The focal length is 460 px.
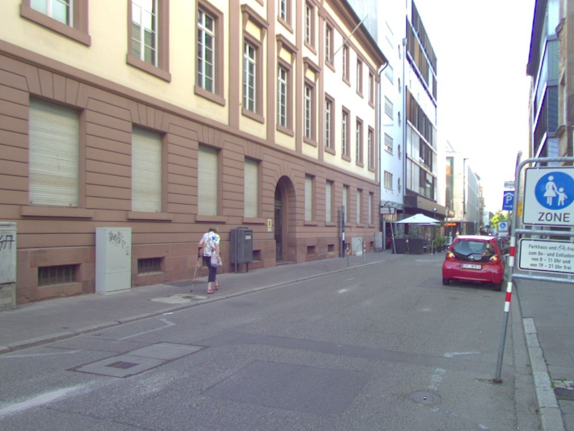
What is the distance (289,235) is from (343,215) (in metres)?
5.69

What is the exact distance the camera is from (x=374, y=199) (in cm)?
3238

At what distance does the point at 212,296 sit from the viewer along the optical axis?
10.7 metres

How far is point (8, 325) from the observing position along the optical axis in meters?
7.26

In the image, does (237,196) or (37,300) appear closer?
(37,300)

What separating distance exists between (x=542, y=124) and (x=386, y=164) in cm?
1176

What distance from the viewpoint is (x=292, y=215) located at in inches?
810

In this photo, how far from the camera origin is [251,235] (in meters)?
15.7

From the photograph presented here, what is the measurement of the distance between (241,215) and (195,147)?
10.5 feet

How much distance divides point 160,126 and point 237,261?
16.5ft

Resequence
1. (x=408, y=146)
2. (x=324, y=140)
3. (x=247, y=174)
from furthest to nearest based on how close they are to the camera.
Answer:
(x=408, y=146) > (x=324, y=140) > (x=247, y=174)

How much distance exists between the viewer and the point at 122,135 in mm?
11384

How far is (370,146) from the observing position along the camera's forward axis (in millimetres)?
32497

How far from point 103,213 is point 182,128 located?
3.77 m

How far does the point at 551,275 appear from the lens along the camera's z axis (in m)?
14.8

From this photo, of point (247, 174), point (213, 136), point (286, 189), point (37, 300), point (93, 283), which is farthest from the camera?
point (286, 189)

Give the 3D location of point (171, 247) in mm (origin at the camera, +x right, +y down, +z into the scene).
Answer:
(-3160, 852, 12797)

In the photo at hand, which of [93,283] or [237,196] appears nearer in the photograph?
[93,283]

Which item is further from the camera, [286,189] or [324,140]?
[324,140]

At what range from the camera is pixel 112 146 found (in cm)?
1116

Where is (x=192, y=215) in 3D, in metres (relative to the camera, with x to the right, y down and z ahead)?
(-2.78, -0.01, 13.78)

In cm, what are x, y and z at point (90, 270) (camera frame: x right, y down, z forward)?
(-434, 118, 1040)

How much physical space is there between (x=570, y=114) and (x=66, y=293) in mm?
16726
